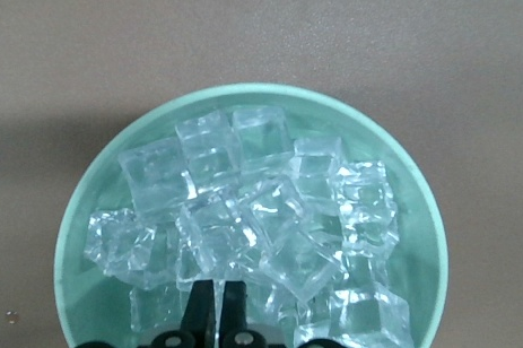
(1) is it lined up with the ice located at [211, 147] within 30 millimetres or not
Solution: No.
